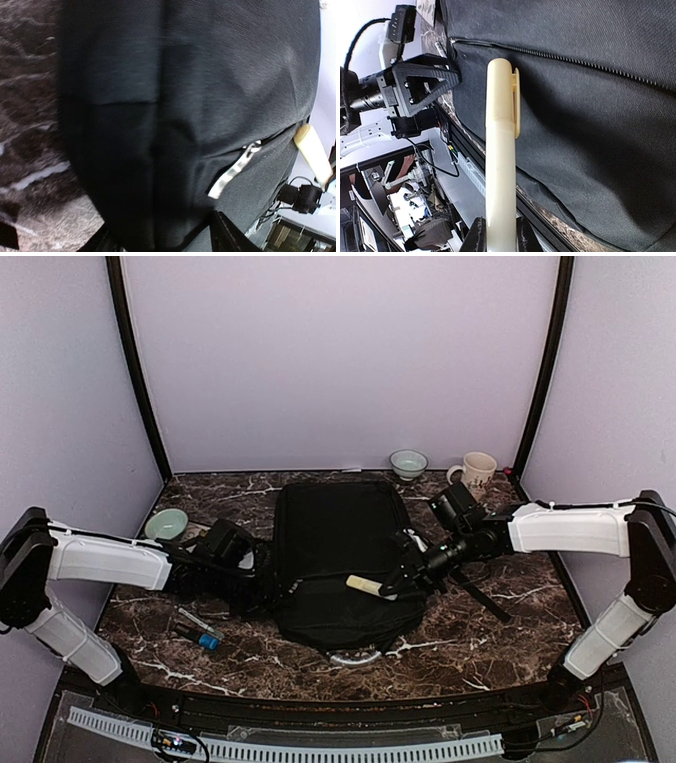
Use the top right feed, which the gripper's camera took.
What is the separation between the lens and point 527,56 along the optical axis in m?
0.099

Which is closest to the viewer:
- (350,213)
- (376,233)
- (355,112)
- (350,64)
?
(355,112)

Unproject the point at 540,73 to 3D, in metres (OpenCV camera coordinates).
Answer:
(0.017, -0.028, 0.095)

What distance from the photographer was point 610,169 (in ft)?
0.266

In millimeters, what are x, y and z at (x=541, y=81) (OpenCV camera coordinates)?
(18, -23, 97)

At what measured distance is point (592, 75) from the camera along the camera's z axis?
73 millimetres

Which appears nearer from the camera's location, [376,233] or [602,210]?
[602,210]

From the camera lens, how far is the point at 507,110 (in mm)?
94

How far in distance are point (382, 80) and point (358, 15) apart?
1.636ft

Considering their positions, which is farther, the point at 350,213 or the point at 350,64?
the point at 350,213

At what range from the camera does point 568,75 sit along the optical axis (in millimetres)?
82

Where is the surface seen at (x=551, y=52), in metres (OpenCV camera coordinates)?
(0.021, -0.035, 0.084)

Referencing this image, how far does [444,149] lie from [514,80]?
21.93 inches

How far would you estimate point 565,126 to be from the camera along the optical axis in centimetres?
9.6

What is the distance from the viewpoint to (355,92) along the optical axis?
0.203m

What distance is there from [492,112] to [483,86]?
0.085 metres

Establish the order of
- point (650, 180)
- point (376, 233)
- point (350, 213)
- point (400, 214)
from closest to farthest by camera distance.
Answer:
point (650, 180), point (400, 214), point (350, 213), point (376, 233)

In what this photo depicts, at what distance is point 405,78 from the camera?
193 mm

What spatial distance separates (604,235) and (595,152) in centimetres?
6.2

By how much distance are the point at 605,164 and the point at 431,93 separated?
196 millimetres

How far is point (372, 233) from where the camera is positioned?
12.795 feet

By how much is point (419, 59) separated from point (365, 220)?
20.340 ft

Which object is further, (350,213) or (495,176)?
(350,213)
